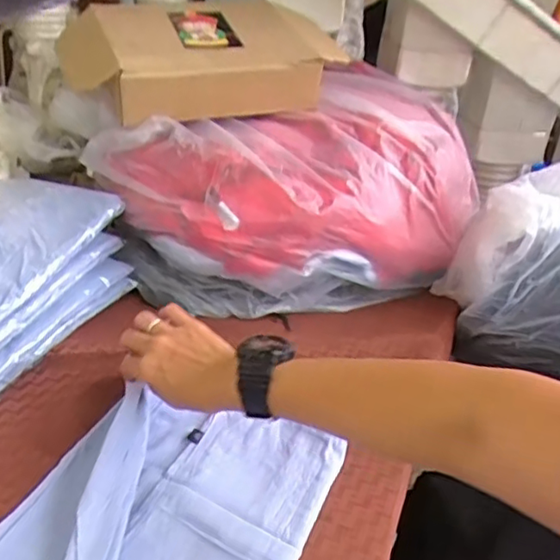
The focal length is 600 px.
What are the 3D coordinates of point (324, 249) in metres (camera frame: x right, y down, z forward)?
(0.055, -0.038, 0.738)

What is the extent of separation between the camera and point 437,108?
955mm

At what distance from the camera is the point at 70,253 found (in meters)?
0.690

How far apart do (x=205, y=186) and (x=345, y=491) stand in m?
0.378

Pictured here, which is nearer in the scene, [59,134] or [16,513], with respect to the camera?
[16,513]

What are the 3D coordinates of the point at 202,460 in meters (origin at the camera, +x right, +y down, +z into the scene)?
(-0.077, 0.179, 0.593)

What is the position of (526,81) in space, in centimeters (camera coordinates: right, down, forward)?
(40.7, -32.7, 98.6)

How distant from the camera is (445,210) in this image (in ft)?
2.770

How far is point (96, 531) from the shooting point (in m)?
0.481

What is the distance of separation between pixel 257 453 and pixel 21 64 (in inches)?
27.07

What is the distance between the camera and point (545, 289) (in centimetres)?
75.5

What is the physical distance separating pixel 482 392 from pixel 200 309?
0.477m

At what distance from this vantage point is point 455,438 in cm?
38.0

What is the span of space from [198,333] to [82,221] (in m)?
0.265

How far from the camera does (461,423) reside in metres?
0.374

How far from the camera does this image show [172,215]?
699mm

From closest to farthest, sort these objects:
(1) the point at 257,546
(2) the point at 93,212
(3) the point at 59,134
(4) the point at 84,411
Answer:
(1) the point at 257,546 < (4) the point at 84,411 < (2) the point at 93,212 < (3) the point at 59,134

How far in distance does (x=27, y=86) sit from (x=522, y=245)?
755 millimetres

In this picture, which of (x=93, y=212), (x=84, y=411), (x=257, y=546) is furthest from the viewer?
(x=93, y=212)

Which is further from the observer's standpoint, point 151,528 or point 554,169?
point 554,169

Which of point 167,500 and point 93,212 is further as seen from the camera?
point 93,212

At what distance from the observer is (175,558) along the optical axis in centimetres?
50.0

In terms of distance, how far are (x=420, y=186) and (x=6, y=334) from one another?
54.0 cm
